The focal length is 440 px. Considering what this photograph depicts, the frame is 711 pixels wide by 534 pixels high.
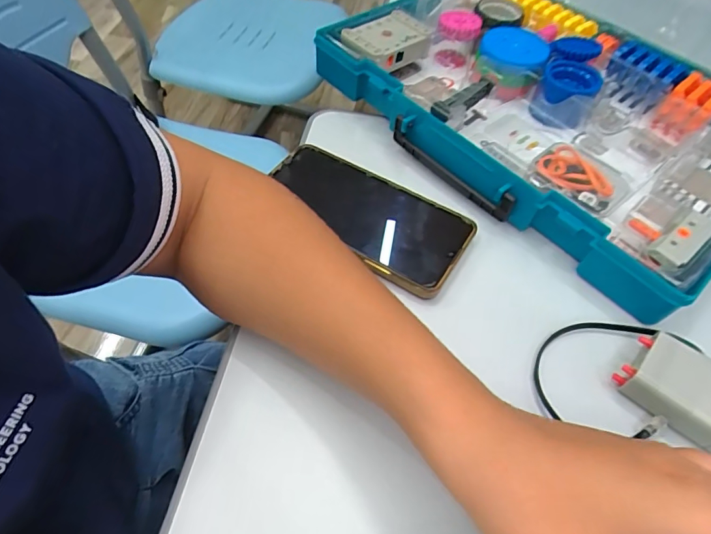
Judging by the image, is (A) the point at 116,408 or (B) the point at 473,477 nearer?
(B) the point at 473,477

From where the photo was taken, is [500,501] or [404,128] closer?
[500,501]

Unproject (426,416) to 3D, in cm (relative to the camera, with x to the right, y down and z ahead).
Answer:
(2.9, 6.0, 17.8)

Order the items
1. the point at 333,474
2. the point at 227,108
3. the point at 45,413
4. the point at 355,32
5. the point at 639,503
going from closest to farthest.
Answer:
the point at 639,503 < the point at 45,413 < the point at 333,474 < the point at 355,32 < the point at 227,108

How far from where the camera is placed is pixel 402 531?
0.229 m

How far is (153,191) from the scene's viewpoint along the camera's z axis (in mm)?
239

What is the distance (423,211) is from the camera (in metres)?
0.334

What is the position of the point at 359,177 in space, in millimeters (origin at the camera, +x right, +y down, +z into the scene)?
(3, -71, 353)

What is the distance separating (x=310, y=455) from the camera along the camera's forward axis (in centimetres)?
24.8

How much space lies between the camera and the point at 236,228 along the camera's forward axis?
25.4 centimetres

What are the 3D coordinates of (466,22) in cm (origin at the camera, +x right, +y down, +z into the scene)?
(10.0, -22.1, 40.1)

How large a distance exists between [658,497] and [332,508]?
5.93 inches

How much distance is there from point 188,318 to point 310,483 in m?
0.384

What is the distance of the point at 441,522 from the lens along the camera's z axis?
0.231 metres

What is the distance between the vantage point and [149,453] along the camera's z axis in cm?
37.7

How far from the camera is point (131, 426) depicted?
391 millimetres

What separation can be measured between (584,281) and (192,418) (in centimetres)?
34.0

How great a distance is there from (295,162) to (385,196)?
0.265ft

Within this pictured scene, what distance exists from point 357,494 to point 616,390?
0.545 ft

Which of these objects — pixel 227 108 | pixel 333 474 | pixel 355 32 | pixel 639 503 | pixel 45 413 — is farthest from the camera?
pixel 227 108

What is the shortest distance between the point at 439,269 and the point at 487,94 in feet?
0.542

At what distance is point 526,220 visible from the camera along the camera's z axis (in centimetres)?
32.4
